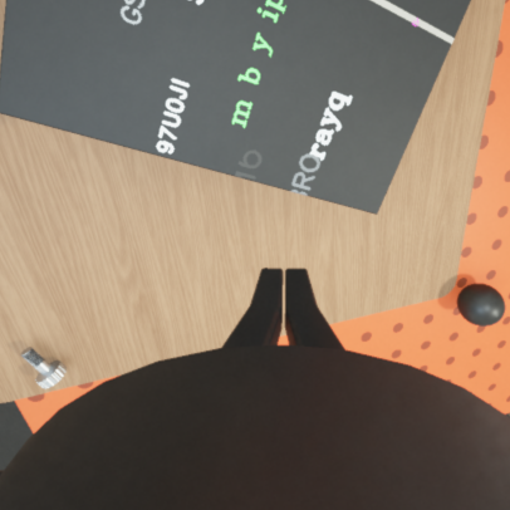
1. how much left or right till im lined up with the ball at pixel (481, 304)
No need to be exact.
Right 19 cm
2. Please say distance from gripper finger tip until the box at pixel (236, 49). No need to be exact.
11 cm
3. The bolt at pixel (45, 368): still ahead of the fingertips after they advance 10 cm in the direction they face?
No
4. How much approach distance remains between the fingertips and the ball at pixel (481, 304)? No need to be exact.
17 cm
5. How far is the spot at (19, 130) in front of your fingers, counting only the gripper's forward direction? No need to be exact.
9 cm
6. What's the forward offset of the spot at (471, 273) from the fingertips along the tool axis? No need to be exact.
21 cm
